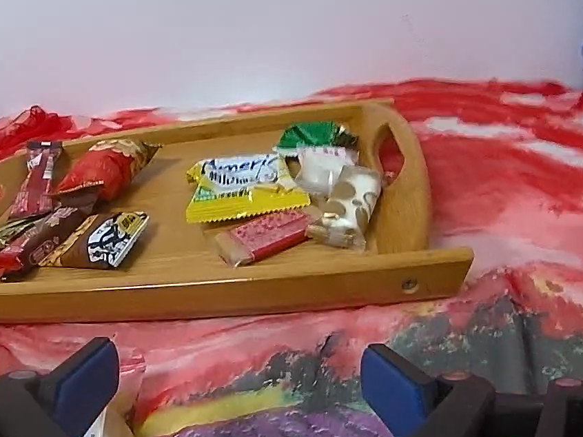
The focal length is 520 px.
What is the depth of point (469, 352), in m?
0.21
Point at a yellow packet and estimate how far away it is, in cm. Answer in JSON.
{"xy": [237, 187], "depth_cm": 33.1}
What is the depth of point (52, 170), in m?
0.44
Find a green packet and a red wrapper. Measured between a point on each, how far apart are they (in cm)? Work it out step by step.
Green packet: pixel (317, 131), depth ≈ 37.9 cm
Red wrapper: pixel (110, 165), depth ≈ 37.9 cm
Difference across the image ≈ 15.7 cm
Depth difference = 37.9 − 37.9 = 0.0 cm
Straight-line distance = √(difference across the image² + depth difference²) = √(15.7² + 0.0²) = 15.7 cm
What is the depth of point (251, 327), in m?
0.25
